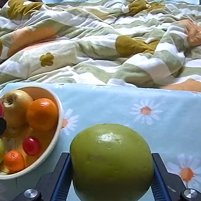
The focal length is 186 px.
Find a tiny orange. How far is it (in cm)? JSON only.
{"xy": [14, 160], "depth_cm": 25.9}
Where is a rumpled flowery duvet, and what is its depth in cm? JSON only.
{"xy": [123, 47], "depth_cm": 69.2}
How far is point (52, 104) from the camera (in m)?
0.301
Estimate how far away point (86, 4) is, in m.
1.051
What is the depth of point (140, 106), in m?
0.330
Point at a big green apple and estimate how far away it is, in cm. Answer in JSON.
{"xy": [111, 164], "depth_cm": 8.7}
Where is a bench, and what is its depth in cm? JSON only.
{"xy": [168, 116], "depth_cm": 30.8}
